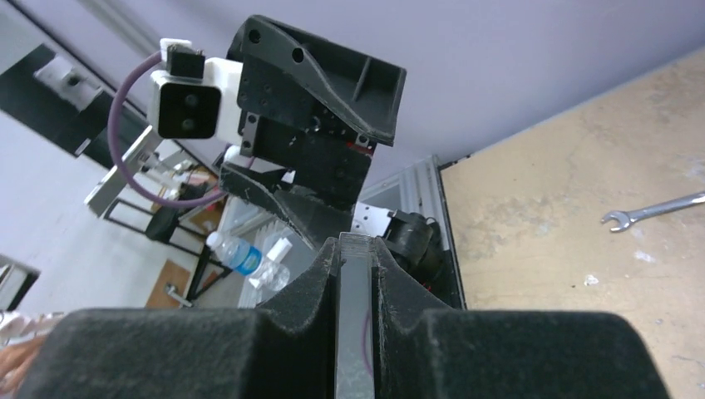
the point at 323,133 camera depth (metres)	0.251
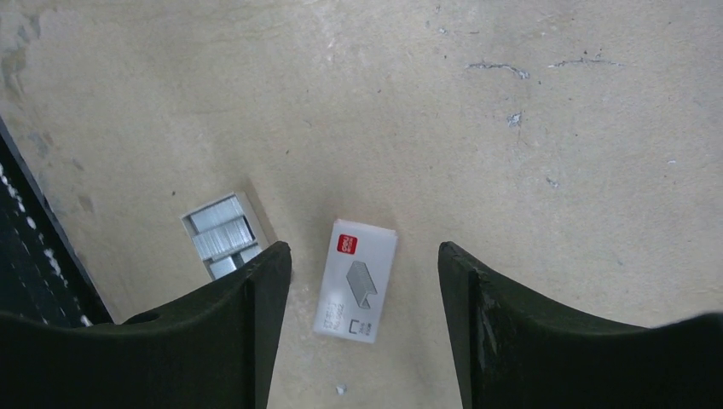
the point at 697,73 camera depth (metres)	0.173
